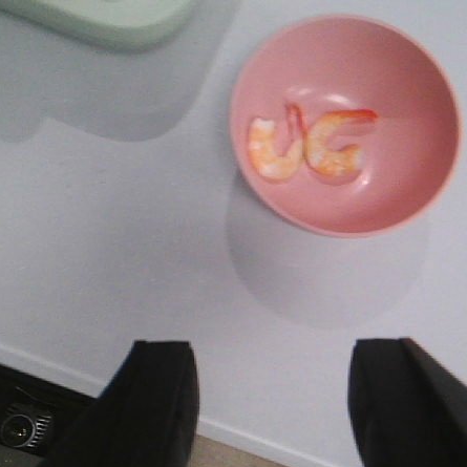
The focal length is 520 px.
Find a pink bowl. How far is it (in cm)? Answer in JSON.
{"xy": [326, 63], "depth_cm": 32.4}
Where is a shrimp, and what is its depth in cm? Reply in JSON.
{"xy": [273, 167], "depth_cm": 32.1}
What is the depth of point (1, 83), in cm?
33.0
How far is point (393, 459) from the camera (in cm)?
8.0
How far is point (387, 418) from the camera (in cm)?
8.9
